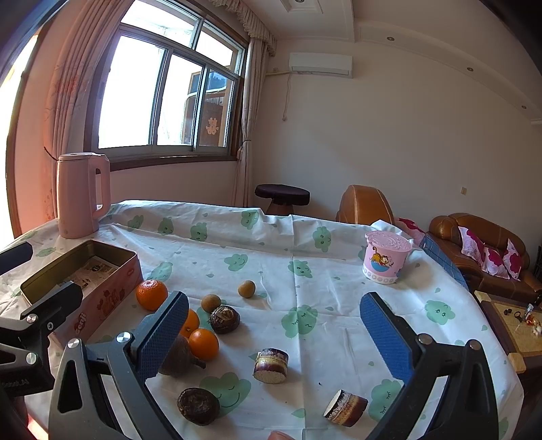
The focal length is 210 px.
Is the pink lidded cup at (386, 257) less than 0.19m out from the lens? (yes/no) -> no
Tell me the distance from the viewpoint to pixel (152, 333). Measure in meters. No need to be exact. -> The depth is 0.07m.
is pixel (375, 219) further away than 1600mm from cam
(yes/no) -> no
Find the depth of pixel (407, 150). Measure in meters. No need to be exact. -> The depth is 1.96m.
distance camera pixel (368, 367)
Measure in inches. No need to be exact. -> 8in, roughly.
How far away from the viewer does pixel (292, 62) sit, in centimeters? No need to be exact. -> The camera is 194cm from pixel (292, 62).
